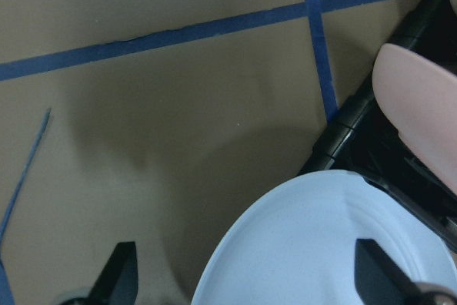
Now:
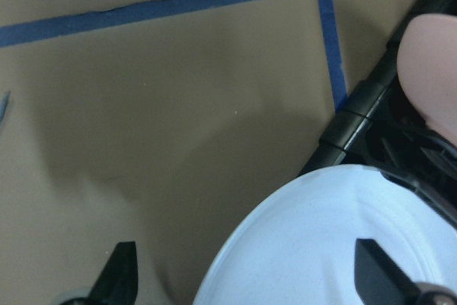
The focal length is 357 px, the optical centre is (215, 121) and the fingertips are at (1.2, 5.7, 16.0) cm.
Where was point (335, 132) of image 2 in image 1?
[326, 141]
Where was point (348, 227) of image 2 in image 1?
[338, 226]
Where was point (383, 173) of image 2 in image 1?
[365, 178]
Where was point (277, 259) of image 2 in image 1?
[274, 254]
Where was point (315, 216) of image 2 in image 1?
[307, 216]
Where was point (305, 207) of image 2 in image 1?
[297, 207]
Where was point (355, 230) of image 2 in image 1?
[344, 229]
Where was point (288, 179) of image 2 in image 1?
[282, 181]
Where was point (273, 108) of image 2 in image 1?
[271, 120]
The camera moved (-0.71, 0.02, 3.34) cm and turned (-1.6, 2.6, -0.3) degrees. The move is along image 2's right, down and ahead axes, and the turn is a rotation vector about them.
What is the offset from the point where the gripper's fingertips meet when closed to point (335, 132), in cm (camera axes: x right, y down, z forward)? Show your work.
Same point in image 1: (326, 141)
Lens distortion: small
Corrected for the turn = (326, 141) rotated by (1.6, -2.6, 0.3) degrees = (308, 131)
Disparity in x = 308 − 335 = -27 px
Pixels from centre = 308 − 215 = 93 px
Depth = (focal length × move right − pixels from centre × move ahead) ÷ disparity = (357 × (-0.71) − 93 × 3.34) ÷ (-27) = (-253.47 − 310.62) ÷ (-27) = -564.09 ÷ (-27) = 20.9 cm
Right of the camera = (x − centre x) × depth ÷ focal length = (335 − 215) × 20.9 ÷ 357 = 7.0 cm
Down from the camera = (y − centre y) × depth ÷ focal length = (132 − 121) × 20.9 ÷ 357 = 0.6 cm
Offset = (right, down, depth) − fingertips = (7.0, 0.6, 20.9) − (1.2, 5.7, 16.0) = (5.8, -5.1, 4.9) cm
Between the fingers? no
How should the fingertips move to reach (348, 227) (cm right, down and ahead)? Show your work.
Same point in image 1: (338, 226)
Lens distortion: small
Corrected for the turn = (338, 226) rotated by (1.6, -2.6, 0.3) degrees = (319, 214)
Disparity in x = 319 − 348 = -29 px
Pixels from centre = 319 − 215 = 104 px
Depth = (focal length × move right − pixels from centre × move ahead) ÷ disparity = (357 × (-0.71) − 104 × 3.34) ÷ (-29) = (-253.47 − 347.36) ÷ (-29) = -600.83 ÷ (-29) = 20.7 cm
Right of the camera = (x − centre x) × depth ÷ focal length = (348 − 215) × 20.7 ÷ 357 = 7.7 cm
Down from the camera = (y − centre y) × depth ÷ focal length = (227 − 121) × 20.7 ÷ 357 = 6.1 cm
Offset = (right, down, depth) − fingertips = (7.7, 6.1, 20.7) − (1.2, 5.7, 16.0) = (6.5, 0.4, 4.7) cm
Between the fingers? no
